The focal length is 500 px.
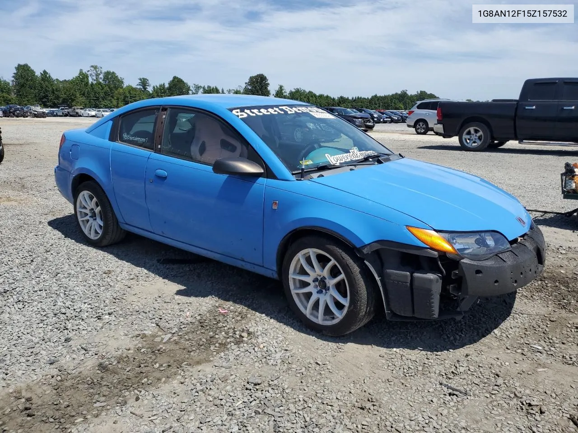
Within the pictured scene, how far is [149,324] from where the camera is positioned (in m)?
3.72

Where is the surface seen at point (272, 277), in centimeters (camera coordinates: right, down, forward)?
(-12, 47, 386)

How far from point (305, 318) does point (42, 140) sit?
17970 mm

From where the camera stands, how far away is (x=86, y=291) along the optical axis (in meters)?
4.27

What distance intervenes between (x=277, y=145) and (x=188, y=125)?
0.96 m

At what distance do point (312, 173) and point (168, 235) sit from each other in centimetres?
157

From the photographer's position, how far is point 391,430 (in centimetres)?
258

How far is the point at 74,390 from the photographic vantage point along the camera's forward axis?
2.94m

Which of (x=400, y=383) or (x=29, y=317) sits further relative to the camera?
(x=29, y=317)

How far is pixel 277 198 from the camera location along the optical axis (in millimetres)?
3664

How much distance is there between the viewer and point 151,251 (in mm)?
5258

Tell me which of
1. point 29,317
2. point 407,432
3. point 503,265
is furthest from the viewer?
point 29,317

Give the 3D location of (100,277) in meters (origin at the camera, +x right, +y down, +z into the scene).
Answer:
(-1.74, 0.56, 4.58)

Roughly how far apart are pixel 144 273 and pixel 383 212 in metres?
2.49

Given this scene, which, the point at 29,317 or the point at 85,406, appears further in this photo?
the point at 29,317

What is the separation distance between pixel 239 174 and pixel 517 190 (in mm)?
6341

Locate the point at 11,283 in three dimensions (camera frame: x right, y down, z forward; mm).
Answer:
(-2481, 599, 4426)

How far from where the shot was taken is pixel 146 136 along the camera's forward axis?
475 cm

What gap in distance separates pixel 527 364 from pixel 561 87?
1310 cm

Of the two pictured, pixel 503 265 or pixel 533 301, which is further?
pixel 533 301

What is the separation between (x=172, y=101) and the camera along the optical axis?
4.75 m

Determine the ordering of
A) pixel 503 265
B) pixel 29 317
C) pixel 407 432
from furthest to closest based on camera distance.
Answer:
pixel 29 317 → pixel 503 265 → pixel 407 432

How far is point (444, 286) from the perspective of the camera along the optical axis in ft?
10.5
